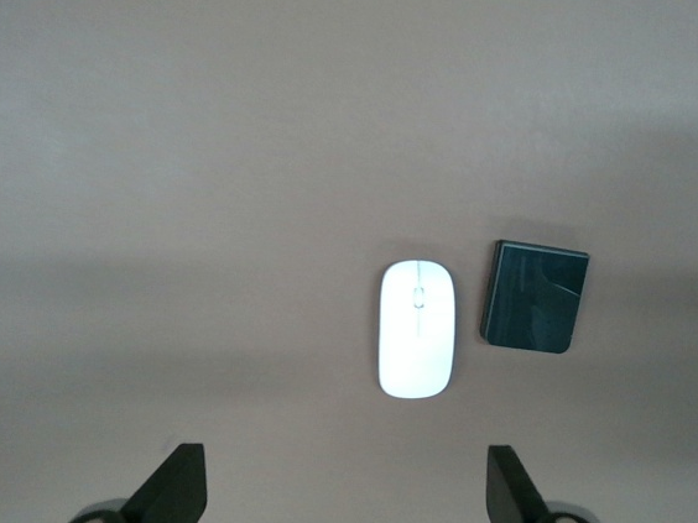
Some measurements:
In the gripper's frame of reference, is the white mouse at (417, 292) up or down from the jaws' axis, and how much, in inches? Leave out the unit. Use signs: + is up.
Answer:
1.7
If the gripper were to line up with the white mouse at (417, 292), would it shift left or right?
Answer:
right
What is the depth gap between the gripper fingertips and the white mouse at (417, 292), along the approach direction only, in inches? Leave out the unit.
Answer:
8.0
